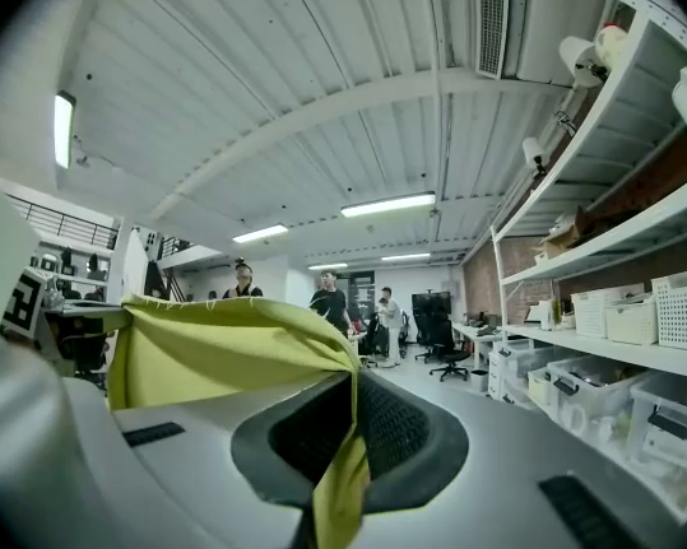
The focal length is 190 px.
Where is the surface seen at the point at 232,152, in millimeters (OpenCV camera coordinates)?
(-1184, -1282, 1717)

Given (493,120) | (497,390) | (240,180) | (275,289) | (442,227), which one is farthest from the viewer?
(275,289)

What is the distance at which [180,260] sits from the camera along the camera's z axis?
545.9cm

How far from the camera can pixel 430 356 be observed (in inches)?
153.13

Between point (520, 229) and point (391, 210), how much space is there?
2131 millimetres

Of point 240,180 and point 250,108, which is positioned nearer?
point 250,108

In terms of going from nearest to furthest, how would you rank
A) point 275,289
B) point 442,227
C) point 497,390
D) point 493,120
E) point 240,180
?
point 493,120 < point 497,390 < point 240,180 < point 442,227 < point 275,289

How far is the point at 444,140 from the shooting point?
164.3 centimetres

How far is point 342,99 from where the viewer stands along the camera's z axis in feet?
4.01

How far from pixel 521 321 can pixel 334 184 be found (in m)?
3.25

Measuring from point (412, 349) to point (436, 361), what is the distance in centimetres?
119.2

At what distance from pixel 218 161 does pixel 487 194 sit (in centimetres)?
369.4

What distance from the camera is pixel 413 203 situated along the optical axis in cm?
222.2

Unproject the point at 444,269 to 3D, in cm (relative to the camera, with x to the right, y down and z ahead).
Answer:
(302.0, -16.0, 537.2)

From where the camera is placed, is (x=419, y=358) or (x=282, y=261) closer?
(x=419, y=358)

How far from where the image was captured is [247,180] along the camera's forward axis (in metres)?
2.38

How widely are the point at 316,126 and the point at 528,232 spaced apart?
2.23m

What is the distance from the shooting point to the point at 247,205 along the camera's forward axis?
9.875 ft

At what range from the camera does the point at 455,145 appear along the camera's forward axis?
66.68 inches

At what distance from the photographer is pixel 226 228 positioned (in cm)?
377.8

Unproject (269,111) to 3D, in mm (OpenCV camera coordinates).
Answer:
(-689, -1465, 1403)

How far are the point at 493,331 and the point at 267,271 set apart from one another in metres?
5.53
